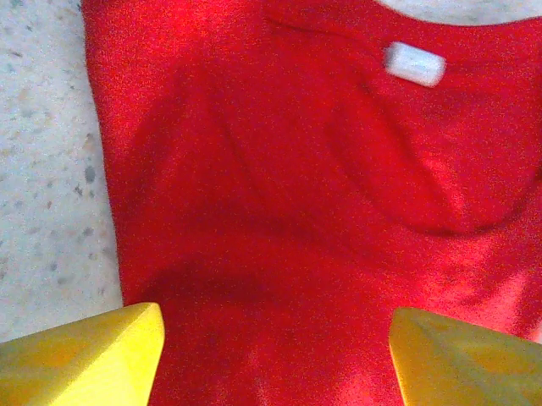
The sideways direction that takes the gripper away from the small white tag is left.
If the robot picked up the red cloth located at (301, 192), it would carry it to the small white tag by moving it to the right in the frame.
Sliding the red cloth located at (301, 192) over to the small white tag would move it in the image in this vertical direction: up.
